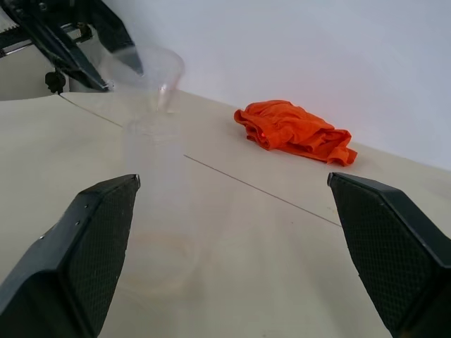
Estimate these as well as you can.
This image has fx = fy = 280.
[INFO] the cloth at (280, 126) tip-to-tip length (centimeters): 25.2
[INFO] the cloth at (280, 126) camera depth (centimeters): 56.9
